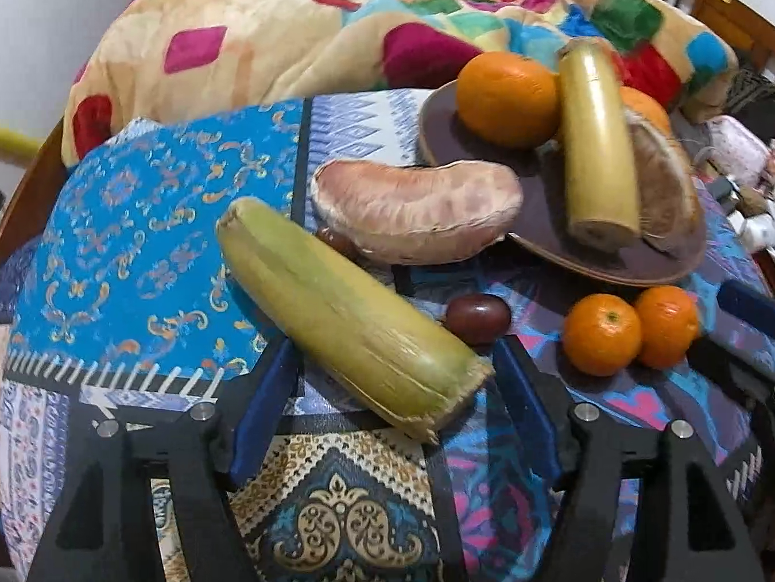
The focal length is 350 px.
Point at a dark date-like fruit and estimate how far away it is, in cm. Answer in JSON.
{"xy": [479, 319], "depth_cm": 12.6}
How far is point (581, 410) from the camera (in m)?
0.071
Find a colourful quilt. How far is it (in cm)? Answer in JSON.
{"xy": [227, 37], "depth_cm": 37.2}
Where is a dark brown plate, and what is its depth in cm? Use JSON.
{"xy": [539, 228], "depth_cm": 16.0}
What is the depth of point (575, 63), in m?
0.148
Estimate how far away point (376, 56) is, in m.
0.361
